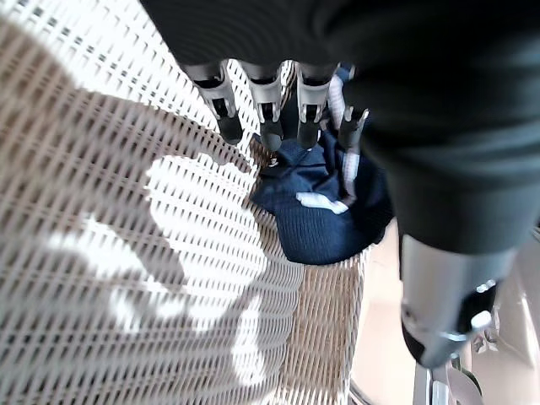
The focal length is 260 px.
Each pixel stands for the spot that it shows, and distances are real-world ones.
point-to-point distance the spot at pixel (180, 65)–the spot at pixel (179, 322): 16 cm
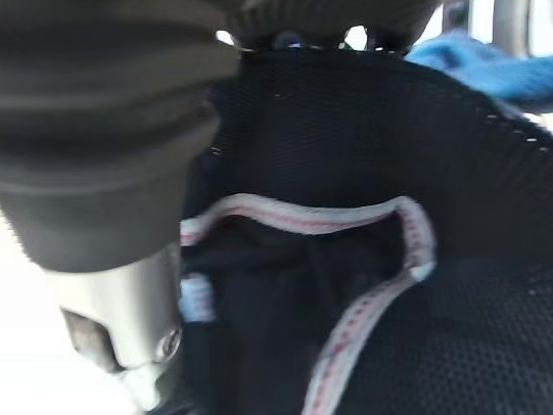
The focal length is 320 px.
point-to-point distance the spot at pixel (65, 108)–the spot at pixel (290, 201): 7 cm
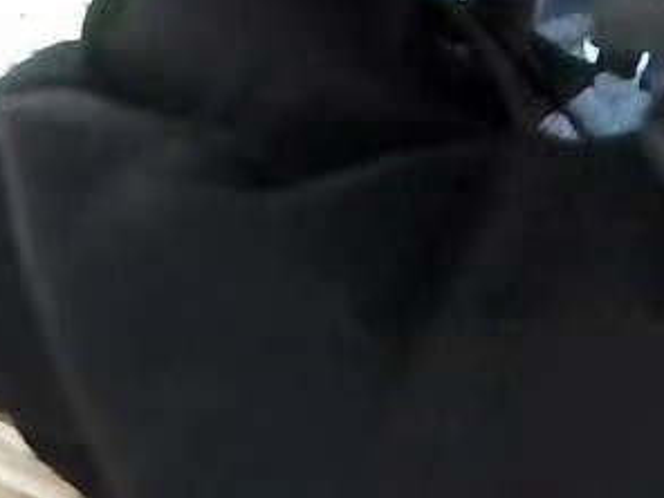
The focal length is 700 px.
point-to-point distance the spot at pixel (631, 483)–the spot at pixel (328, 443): 3 cm
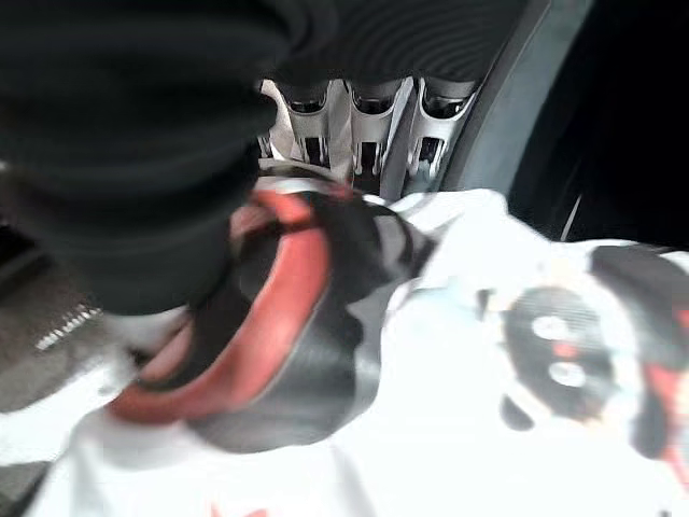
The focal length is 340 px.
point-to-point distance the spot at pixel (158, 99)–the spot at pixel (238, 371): 6 cm
